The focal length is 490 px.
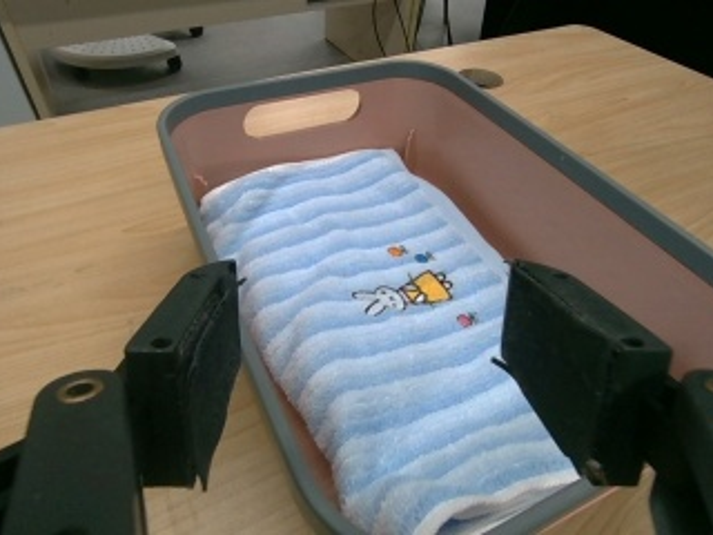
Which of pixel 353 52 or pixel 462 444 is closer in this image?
pixel 462 444

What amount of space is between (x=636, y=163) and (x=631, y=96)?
0.449ft

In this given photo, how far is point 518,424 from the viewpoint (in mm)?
208

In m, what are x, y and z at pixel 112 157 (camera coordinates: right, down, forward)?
(-0.199, -0.090, 0.380)

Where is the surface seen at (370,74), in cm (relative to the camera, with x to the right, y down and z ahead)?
(0.9, -12.8, 32.3)

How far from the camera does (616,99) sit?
514 millimetres

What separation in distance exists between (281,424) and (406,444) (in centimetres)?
7.1

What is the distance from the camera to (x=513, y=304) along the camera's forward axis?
10.0 centimetres

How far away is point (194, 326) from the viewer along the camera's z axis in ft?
0.25

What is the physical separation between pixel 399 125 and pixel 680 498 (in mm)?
318

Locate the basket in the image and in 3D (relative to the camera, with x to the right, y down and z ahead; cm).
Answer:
[174,157], at (-8.9, -5.4, 23.1)

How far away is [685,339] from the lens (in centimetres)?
22.2

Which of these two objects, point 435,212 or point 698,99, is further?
point 698,99

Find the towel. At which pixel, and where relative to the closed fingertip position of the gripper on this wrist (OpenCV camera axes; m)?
(375, 324), offset (0.007, 0.021, 0.132)

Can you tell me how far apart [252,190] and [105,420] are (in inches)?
10.29

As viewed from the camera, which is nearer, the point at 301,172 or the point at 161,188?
the point at 301,172

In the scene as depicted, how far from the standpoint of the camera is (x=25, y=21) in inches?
42.68

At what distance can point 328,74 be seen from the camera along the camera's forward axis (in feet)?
1.02

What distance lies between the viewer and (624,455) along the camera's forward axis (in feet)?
0.25
